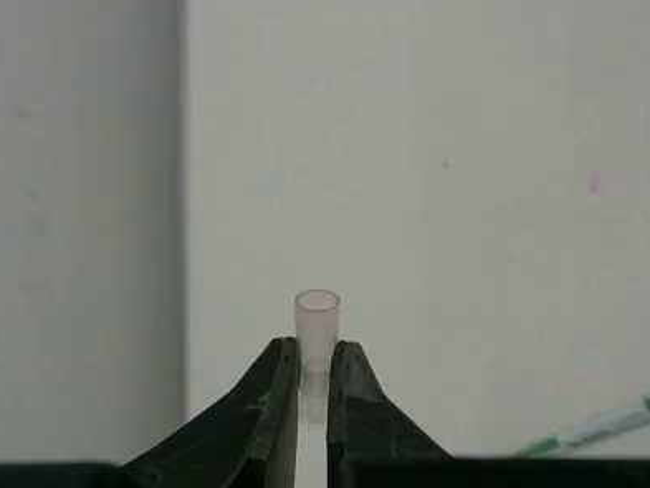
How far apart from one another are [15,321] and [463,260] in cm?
45.2

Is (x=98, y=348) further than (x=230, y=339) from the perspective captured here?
Yes

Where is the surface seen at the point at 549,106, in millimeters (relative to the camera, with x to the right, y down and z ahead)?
(109, -66, 315)

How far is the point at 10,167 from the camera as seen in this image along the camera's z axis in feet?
1.994

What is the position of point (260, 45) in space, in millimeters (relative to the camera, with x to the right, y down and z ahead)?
(-52, -159, 532)

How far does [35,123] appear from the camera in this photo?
0.621 metres

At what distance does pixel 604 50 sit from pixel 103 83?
1.674 feet

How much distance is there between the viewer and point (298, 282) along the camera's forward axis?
1.576 feet

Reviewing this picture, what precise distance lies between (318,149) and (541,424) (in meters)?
0.246

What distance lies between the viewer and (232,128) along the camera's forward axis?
22.36 inches

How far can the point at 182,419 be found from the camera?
0.694 m

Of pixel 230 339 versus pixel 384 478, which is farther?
pixel 230 339

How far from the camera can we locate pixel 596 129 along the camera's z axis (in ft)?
0.968

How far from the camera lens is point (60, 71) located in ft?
2.082

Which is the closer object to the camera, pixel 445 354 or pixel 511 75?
pixel 511 75

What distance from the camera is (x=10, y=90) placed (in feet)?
1.996

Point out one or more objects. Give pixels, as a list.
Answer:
- clear pen (316, 313)

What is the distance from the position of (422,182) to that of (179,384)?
0.435 meters
